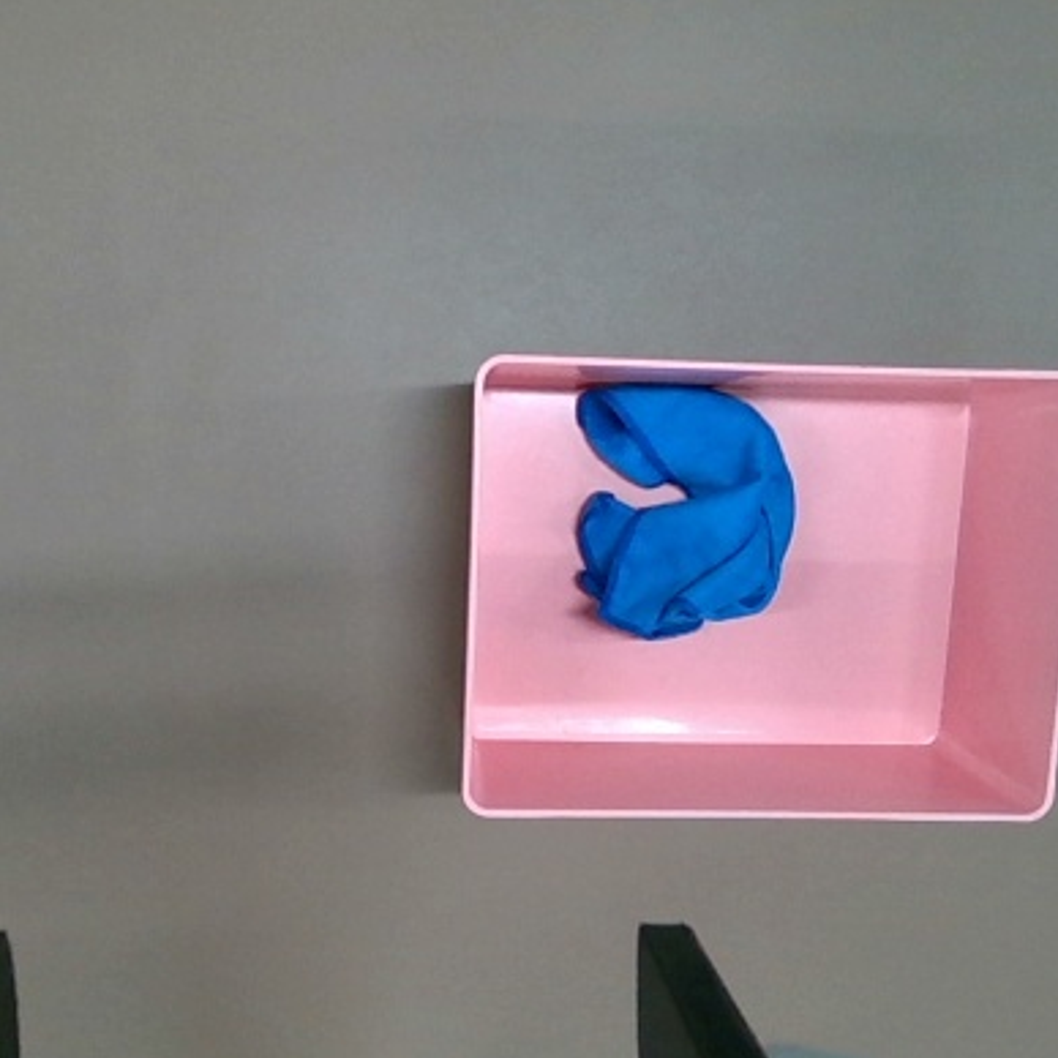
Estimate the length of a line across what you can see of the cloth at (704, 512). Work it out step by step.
True size ≈ 12.4 cm
Opposite edges: (582, 512), (794, 512)
Size in pixels = 794 - 582 = 212 px
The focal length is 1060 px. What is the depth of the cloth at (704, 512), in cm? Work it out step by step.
Depth = focal length × true size / size in pixels = 1060 × 12.4 / 212 = 62.0 cm
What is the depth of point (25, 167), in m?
0.61
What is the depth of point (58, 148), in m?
0.61
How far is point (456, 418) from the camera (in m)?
0.64
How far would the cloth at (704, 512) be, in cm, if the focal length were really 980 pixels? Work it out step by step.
Depth = focal length × true size / size in pixels = 980 × 12.4 / 212 = 57.3 cm
